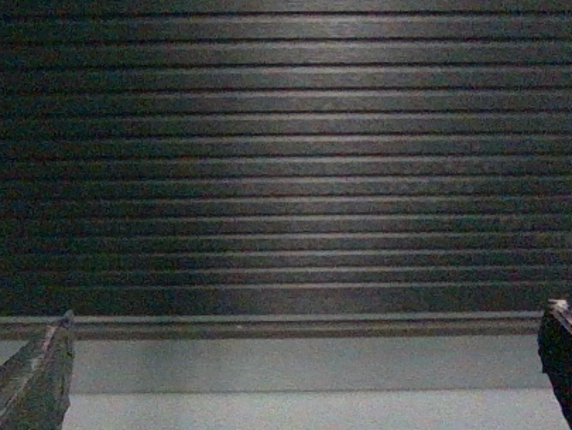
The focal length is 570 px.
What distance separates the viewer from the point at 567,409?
3.76 inches

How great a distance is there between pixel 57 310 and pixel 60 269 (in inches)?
2.19

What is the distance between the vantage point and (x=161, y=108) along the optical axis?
51.9 centimetres

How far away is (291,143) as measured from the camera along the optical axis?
541 millimetres

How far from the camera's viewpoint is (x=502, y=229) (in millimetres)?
610

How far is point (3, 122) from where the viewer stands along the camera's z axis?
1.690ft

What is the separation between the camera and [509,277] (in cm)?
63.6

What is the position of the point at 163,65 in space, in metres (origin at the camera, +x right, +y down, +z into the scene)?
(-0.111, -0.134, 0.500)

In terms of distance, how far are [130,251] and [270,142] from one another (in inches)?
7.49

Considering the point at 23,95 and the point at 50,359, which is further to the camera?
the point at 23,95

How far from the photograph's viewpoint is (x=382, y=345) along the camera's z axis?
667 mm

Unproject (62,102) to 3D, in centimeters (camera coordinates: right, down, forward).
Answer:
(-20.7, -10.5, 51.0)

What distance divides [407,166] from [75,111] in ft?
1.058

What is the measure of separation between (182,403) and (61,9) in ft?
1.418

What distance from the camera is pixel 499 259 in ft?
2.053

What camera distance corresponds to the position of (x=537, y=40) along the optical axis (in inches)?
20.37

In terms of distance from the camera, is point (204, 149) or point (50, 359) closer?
point (50, 359)

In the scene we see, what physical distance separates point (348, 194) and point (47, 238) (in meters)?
0.314

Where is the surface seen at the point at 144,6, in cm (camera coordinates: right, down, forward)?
(-12.2, -18.0, 47.5)

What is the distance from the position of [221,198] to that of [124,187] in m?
0.096
